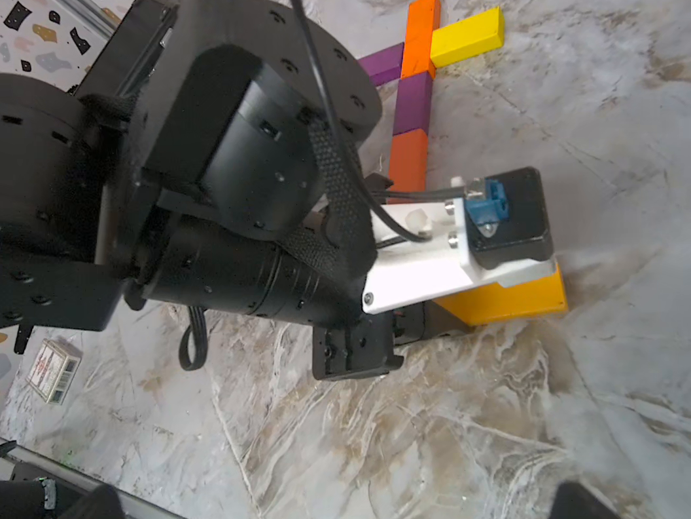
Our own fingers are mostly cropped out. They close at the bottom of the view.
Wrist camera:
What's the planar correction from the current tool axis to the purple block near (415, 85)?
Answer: To line the gripper up with the purple block near (415, 85) in its own frame, it should move 6.5 cm right and 3.9 cm up.
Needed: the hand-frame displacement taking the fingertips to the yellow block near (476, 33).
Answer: Relative to the gripper's fingertips, the yellow block near (476, 33) is positioned 11.3 cm right, 7.8 cm up and 35.2 cm forward.
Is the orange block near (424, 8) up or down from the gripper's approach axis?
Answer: For pointing at the orange block near (424, 8), the required vertical shift in the gripper frame is up.
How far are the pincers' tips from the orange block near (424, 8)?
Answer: Distance from the fingertips to the orange block near (424, 8): 43.2 cm.
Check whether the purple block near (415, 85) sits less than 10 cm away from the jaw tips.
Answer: No.
